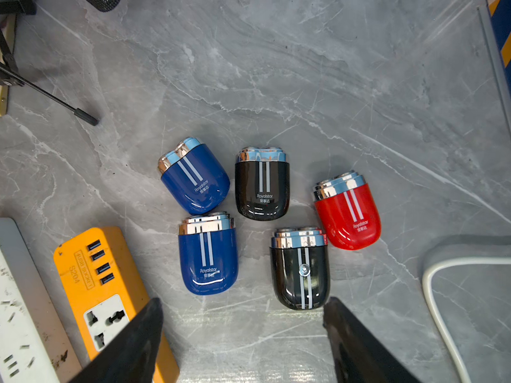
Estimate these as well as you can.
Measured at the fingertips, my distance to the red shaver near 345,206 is 15 cm.
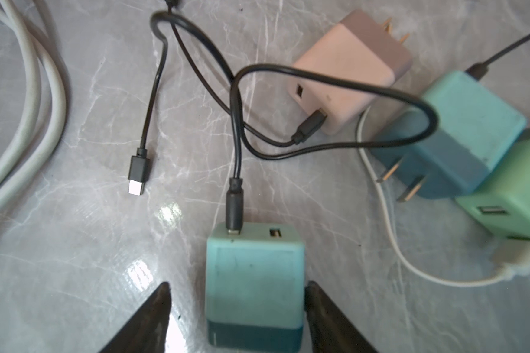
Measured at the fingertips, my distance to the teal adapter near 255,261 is 2 cm.
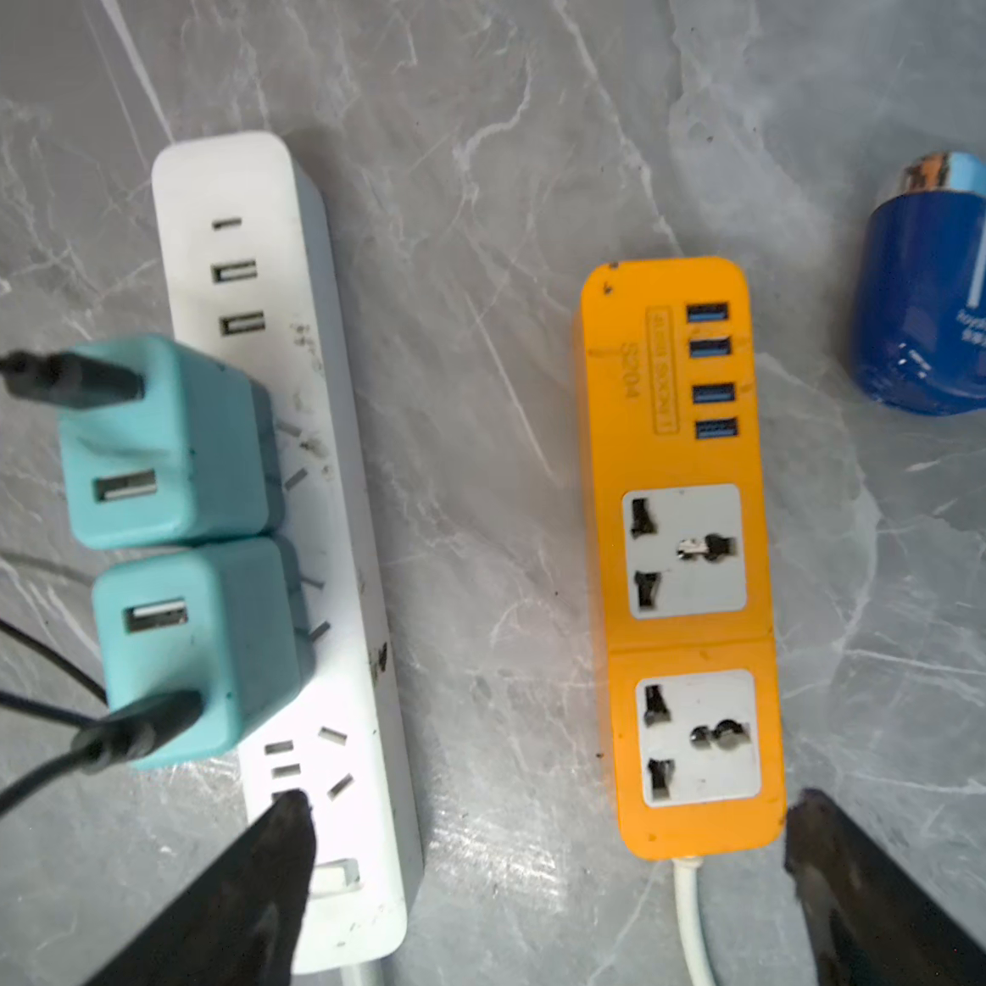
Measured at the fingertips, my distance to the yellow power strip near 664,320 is 12 cm.
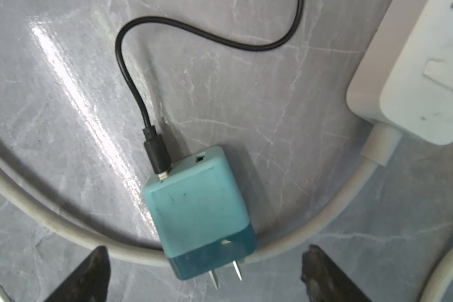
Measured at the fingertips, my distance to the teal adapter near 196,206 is 2 cm.
